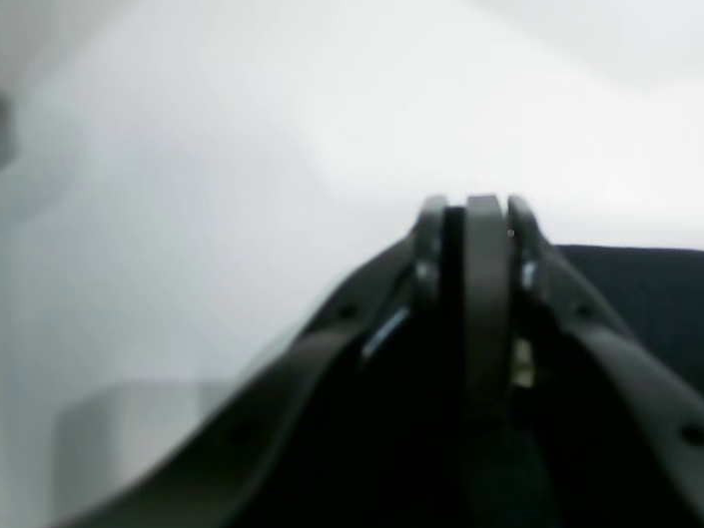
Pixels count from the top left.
Q1. the depth at the surface at 366,45?
(a) 0.097 meters (b) 0.050 meters (c) 0.187 meters (d) 0.362 meters
A1. (c)

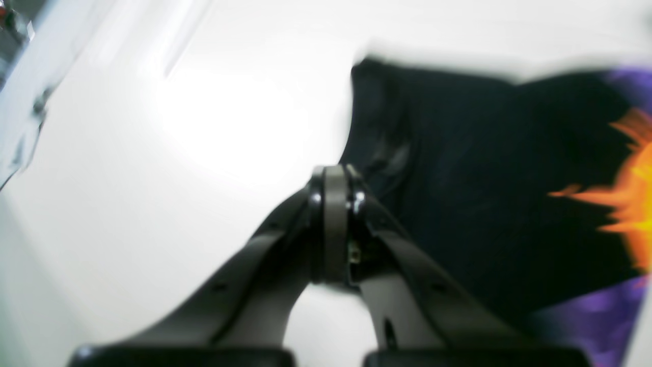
Q2. the depth at the surface at 456,321?
(a) 0.115 meters (b) 0.053 meters
A2. (b)

